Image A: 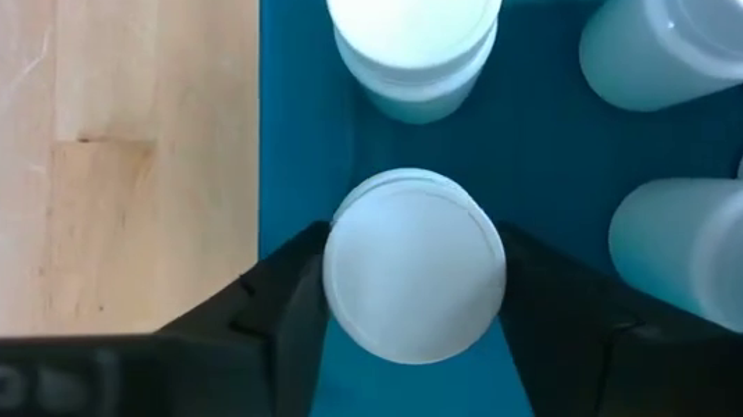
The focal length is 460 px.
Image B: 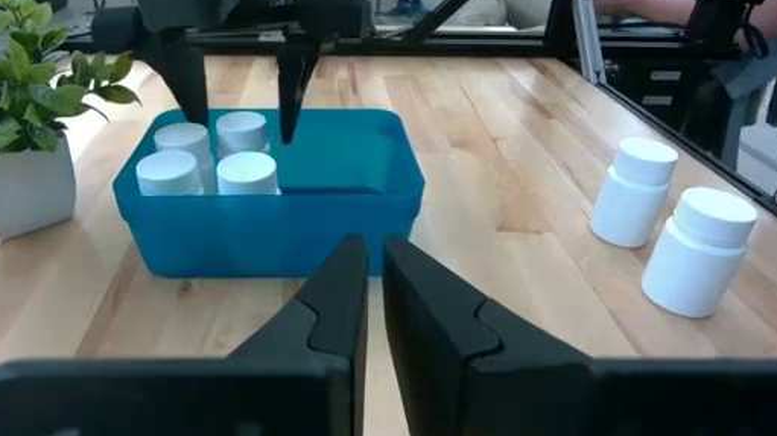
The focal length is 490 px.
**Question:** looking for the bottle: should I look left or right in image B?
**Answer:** Right

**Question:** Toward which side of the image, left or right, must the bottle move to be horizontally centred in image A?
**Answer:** Left

